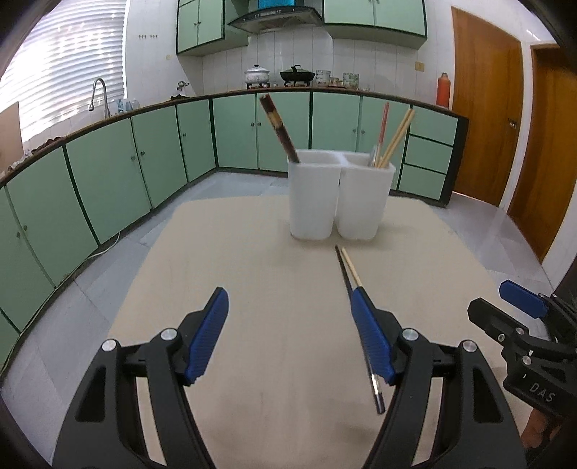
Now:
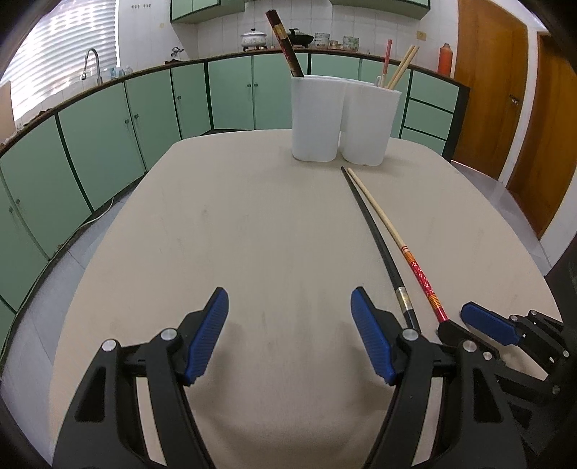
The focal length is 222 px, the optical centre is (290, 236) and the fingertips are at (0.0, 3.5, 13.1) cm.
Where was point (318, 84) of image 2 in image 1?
[314, 170]
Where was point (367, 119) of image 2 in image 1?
[363, 199]
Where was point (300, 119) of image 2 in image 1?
[299, 203]
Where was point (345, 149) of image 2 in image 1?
[340, 224]
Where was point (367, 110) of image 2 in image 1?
[364, 192]
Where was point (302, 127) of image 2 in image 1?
[300, 210]
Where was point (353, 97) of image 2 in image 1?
[348, 178]
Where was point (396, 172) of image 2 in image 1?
[390, 243]
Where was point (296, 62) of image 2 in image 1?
[292, 149]
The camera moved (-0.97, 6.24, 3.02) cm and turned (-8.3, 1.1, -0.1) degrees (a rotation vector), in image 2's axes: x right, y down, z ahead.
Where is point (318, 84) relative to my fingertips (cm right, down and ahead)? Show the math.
In image 1: (314, 170)
Lens distortion: too large to triangulate
Estimated depth ≈ 22.0 cm
Right of the camera ≈ 3.4 cm
Down from the camera ≈ -18.3 cm
From the fingertips = (right, down, depth) - fingertips = (3.4, -18.3, 22.0) - (0.0, 3.5, 13.1) = (3.4, -21.8, 8.9) cm
If I closed now, would that point be between the fingertips? no
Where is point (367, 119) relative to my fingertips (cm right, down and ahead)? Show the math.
In image 1: (363, 199)
Lens distortion: too large to triangulate
Estimated depth ≈ 25.4 cm
Right of the camera ≈ 10.3 cm
Down from the camera ≈ -15.7 cm
From the fingertips = (right, down, depth) - fingertips = (10.3, -15.7, 25.4) - (0.0, 3.5, 13.1) = (10.3, -19.2, 12.3) cm
If I closed now, would that point be between the fingertips? no
